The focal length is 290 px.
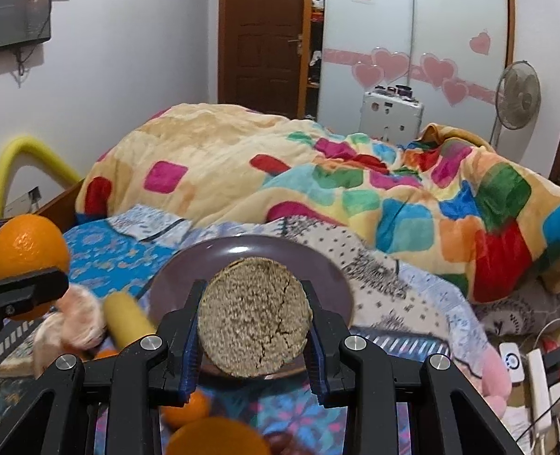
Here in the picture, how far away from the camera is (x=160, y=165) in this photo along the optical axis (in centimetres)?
60.1

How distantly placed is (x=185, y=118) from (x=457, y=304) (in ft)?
2.555

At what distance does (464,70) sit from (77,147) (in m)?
2.453

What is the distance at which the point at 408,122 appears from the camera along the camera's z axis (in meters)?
1.455

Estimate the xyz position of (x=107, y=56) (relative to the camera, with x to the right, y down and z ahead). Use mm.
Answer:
(-952, -973, 1200)

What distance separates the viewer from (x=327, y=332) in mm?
84

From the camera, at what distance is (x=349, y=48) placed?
1644mm

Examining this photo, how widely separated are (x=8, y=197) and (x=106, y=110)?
78.3cm

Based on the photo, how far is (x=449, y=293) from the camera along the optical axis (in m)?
0.430

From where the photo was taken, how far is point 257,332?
0.085 metres

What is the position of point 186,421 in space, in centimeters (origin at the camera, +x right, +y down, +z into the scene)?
(-5.8, 12.9, 15.1)

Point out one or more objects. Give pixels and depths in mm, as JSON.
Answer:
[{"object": "purple plate", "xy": [174, 279], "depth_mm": 278}]

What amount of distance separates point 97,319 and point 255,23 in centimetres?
272.3

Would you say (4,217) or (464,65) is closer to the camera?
(4,217)

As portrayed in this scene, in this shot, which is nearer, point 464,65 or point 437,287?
point 437,287

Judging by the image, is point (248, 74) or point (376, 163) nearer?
point (376, 163)

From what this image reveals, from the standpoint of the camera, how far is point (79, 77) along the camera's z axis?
3.479 ft

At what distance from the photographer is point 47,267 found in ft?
0.352
